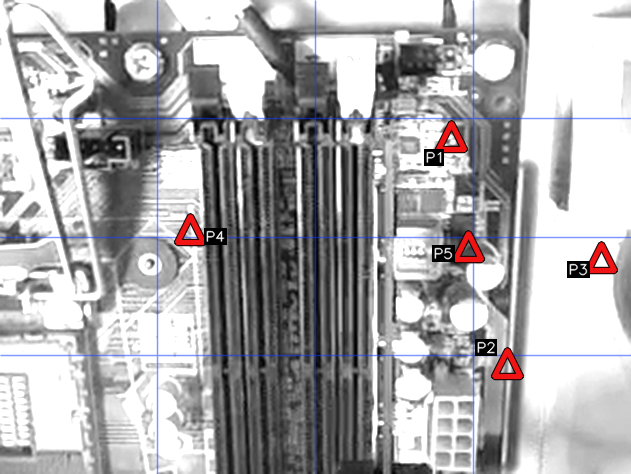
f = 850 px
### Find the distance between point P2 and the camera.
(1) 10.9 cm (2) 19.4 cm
(2) 19.4 cm

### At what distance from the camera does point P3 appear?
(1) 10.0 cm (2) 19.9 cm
(2) 19.9 cm

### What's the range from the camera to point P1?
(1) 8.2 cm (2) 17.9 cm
(2) 17.9 cm

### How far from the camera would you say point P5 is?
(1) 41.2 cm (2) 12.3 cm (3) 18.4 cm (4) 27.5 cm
(3) 18.4 cm

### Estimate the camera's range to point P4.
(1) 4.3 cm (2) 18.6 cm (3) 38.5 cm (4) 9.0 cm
(2) 18.6 cm

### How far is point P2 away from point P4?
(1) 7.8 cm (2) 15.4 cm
(1) 7.8 cm

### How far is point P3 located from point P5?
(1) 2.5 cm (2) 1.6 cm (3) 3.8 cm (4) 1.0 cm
(3) 3.8 cm

